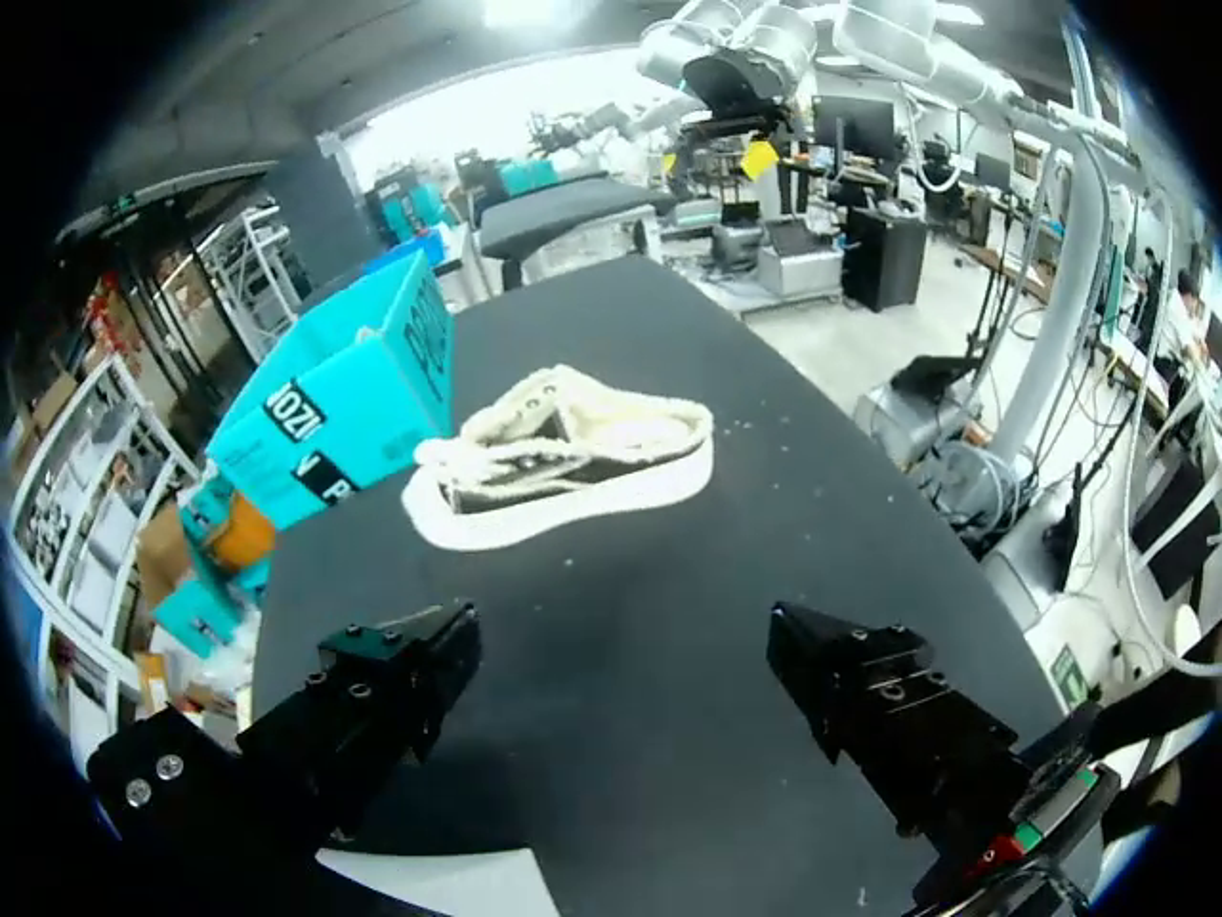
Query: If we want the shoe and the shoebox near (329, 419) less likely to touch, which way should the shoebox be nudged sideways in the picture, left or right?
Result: left
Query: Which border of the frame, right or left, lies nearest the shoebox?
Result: left
